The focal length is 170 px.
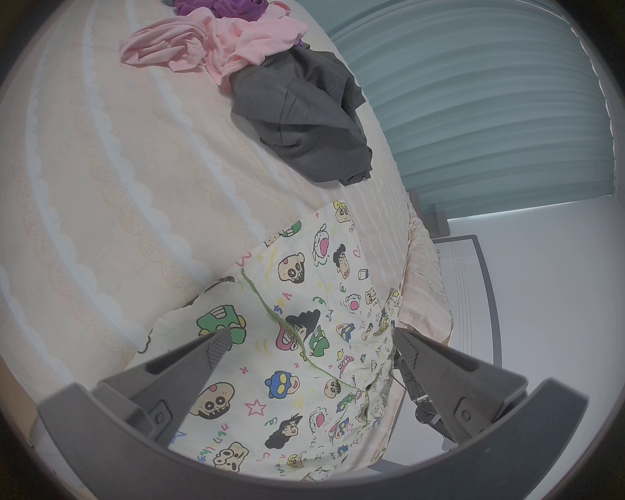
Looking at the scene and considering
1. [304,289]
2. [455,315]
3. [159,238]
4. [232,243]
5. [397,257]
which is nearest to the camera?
[159,238]

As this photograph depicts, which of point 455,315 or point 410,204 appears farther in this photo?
point 410,204

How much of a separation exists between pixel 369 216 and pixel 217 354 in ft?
1.441

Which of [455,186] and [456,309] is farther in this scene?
[455,186]

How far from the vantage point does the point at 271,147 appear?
0.207 meters

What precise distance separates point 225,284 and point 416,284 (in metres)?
0.689

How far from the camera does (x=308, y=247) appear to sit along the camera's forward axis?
0.245 metres

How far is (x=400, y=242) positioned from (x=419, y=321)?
0.336 meters

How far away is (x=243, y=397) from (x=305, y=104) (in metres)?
0.333

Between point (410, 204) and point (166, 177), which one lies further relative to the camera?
point (410, 204)

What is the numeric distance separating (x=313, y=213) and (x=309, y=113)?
0.439 feet

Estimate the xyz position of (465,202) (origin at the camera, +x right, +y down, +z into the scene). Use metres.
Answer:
(1.361, -0.423, 1.170)

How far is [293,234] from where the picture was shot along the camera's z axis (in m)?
0.221

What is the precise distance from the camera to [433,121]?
2.883 ft

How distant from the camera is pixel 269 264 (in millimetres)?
189

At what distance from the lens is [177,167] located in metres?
0.124

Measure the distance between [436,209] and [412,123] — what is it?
0.818 meters

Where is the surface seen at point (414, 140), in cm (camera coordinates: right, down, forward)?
(77.4, -82.9, 103.9)

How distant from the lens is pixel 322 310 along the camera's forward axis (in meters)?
0.227

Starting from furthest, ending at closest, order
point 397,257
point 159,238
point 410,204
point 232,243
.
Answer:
point 410,204 > point 397,257 > point 232,243 > point 159,238

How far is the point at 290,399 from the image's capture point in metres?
0.180

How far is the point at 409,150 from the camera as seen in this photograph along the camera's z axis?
1117 millimetres

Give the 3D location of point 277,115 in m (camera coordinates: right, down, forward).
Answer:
(-0.039, -0.148, 0.157)
